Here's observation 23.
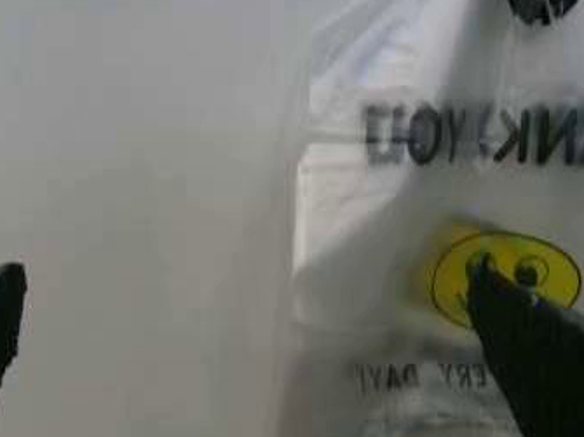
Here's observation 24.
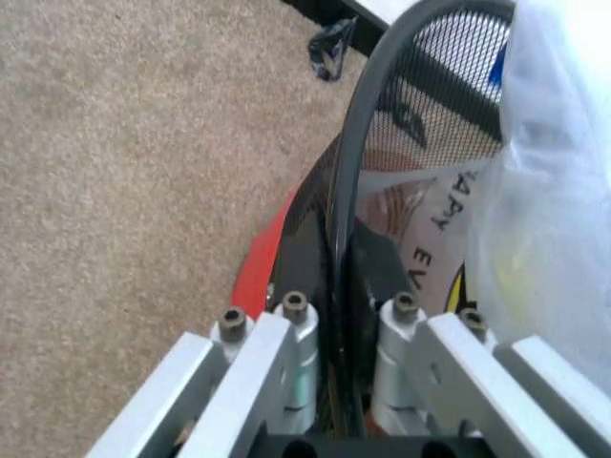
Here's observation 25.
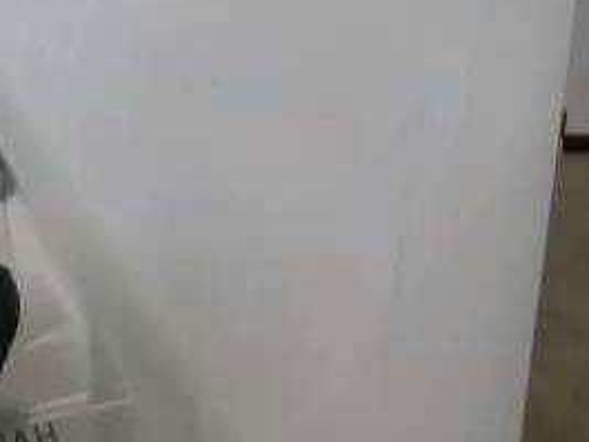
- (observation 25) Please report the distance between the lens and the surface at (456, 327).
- The camera sees the surface at (456, 327) at a depth of 59.4 centimetres.
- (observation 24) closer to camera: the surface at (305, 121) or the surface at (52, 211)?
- Between the surface at (52, 211) and the surface at (305, 121), the nearer to the camera turns out to be the surface at (52, 211).
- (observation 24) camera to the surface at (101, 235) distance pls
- The distance between the camera and the surface at (101, 235) comes out to 28.7 centimetres.
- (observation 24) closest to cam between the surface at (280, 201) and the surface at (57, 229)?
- Of the surface at (280, 201) and the surface at (57, 229), the camera is closer to the surface at (57, 229).
